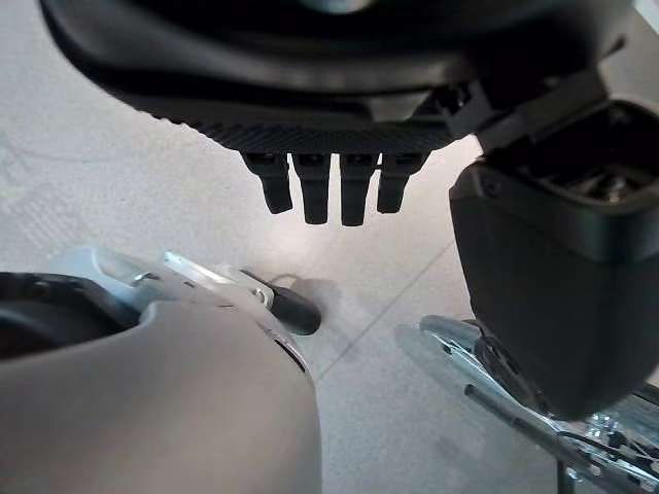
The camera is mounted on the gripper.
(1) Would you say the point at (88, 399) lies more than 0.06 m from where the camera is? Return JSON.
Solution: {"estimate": true}
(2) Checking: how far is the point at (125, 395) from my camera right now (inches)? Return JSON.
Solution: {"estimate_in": 2.5}
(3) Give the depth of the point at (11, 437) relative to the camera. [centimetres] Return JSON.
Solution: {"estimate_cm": 6.7}
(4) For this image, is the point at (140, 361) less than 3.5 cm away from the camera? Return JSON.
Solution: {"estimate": false}
